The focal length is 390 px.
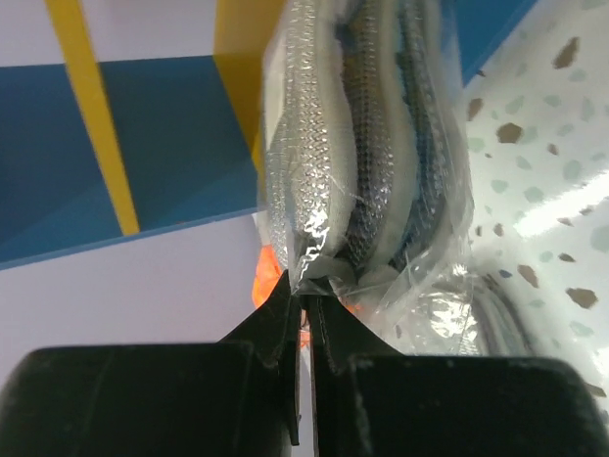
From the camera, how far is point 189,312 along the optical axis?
2.895 ft

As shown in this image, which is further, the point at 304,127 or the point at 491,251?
the point at 491,251

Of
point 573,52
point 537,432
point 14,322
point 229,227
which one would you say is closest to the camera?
point 537,432

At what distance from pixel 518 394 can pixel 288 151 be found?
0.102 m

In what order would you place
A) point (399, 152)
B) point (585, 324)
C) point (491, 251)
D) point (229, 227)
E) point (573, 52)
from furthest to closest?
1. point (229, 227)
2. point (491, 251)
3. point (585, 324)
4. point (573, 52)
5. point (399, 152)

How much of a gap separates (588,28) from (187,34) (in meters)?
0.435

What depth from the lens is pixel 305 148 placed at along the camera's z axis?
0.119 m

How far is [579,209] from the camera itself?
0.251m

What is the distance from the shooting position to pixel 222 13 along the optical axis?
374 millimetres

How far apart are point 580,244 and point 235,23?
1.084 ft

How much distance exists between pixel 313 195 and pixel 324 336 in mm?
47

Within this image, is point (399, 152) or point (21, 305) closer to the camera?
point (399, 152)

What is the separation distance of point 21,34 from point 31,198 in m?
0.233

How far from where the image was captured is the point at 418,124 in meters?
0.125

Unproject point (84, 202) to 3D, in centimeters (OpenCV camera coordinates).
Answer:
(-18.6, -2.2, 32.7)

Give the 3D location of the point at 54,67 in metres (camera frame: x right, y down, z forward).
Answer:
(-0.243, -0.157, 0.374)

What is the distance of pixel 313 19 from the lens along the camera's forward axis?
0.119 m

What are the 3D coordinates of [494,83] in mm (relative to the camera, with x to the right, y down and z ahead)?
(143, -109, 286)

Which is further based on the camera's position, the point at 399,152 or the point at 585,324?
the point at 585,324

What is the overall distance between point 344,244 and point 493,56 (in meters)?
0.245

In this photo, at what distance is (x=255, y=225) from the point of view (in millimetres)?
1011

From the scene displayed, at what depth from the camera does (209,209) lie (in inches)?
13.95

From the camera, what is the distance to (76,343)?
2.608 feet
